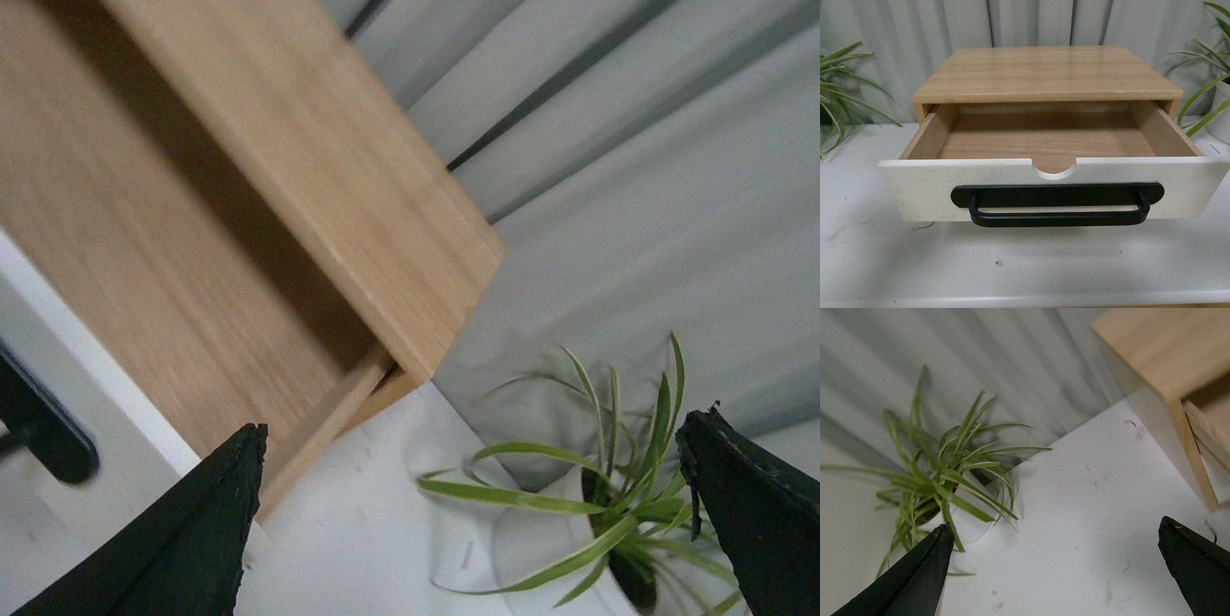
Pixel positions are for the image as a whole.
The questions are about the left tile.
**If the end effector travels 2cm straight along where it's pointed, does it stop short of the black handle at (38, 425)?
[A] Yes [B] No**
A

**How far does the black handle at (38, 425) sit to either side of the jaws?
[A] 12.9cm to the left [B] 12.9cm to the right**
A

